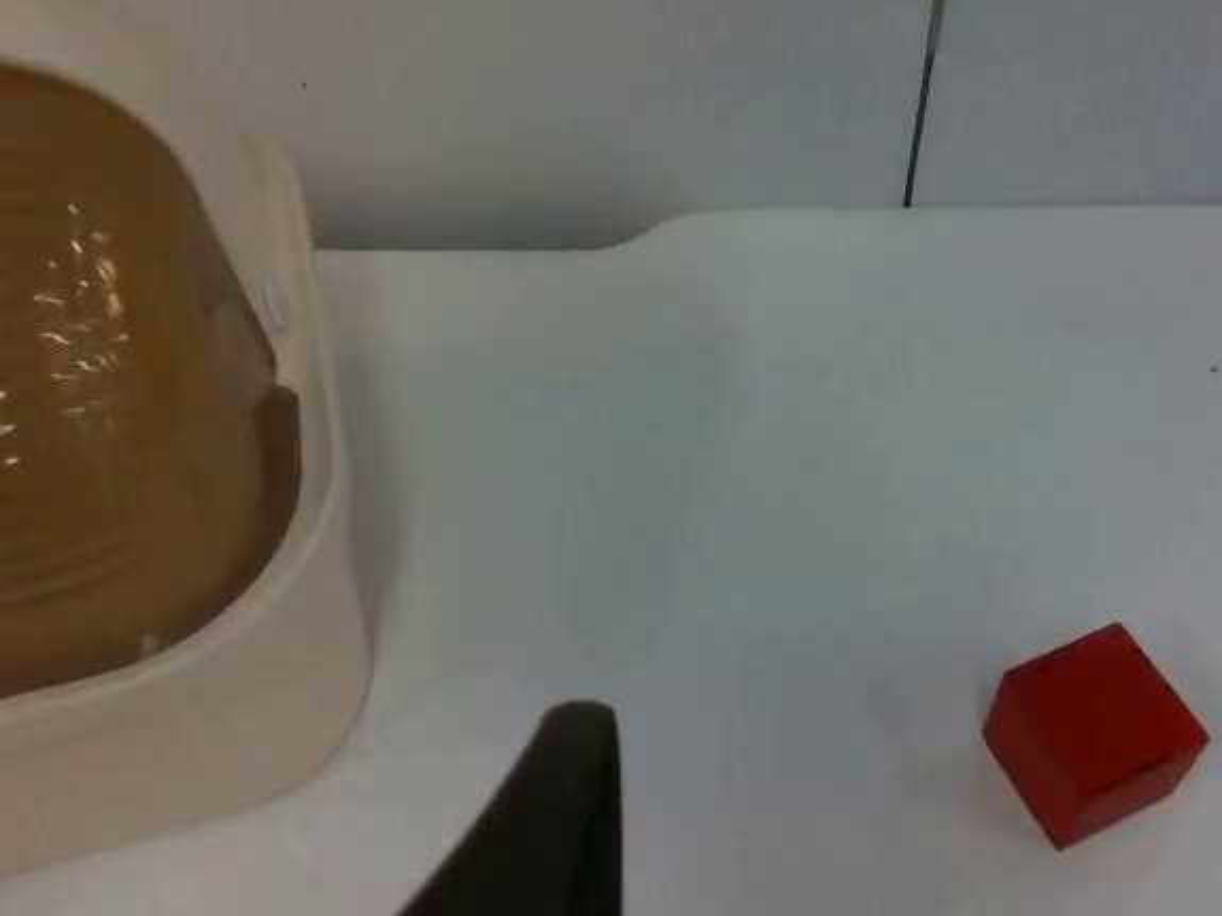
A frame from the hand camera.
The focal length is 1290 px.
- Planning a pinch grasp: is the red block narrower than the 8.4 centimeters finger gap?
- Yes.
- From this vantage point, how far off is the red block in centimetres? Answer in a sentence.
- The range from the camera to the red block is 43.8 centimeters.
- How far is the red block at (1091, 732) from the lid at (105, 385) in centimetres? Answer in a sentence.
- The Euclidean distance from the red block to the lid measures 32.6 centimeters.
